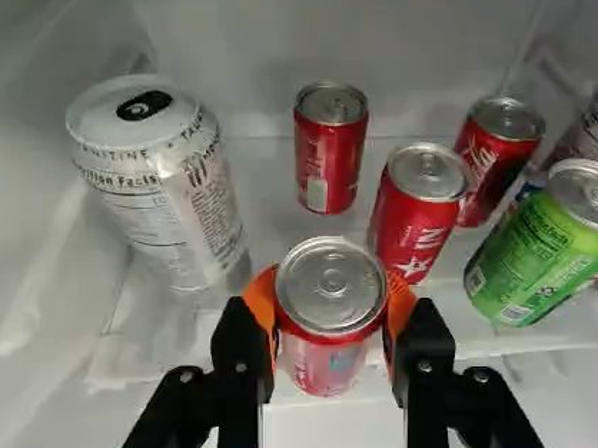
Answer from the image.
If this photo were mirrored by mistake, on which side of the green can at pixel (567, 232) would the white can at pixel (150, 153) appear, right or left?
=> right
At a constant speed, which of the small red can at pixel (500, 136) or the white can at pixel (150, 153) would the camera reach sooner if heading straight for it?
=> the white can
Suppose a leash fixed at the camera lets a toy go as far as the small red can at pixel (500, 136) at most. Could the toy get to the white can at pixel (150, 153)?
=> yes
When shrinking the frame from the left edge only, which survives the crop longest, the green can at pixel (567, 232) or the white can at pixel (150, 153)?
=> the green can
